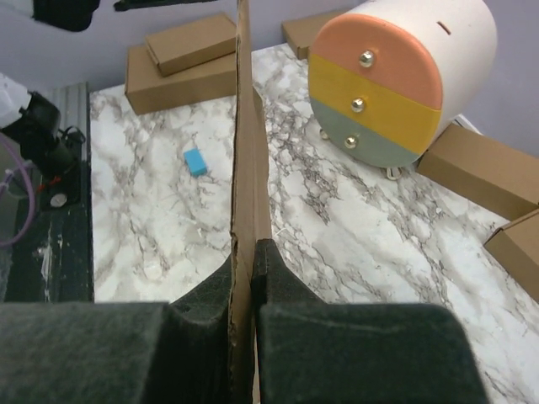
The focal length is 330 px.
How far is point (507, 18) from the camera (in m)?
0.526
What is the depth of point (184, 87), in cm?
71.3
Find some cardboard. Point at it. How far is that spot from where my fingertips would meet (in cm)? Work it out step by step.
Where the fingertips would meet: at (255, 244), depth ≈ 14.9 cm
Cardboard: at (493, 174), depth ≈ 51.4 cm
Forward = object depth − fingertip depth = 51.4 − 14.9 = 36.5 cm
Right of the fingertips ≈ 35.4 cm
Down from the fingertips ≈ -6.4 cm
Straight-line distance = √(forward² + right² + down²) = √(36.5² + 35.4² + (-6.4)²) = 51.2 cm
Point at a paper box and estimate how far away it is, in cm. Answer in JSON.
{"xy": [300, 33], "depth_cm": 83.5}
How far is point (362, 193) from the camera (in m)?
0.573
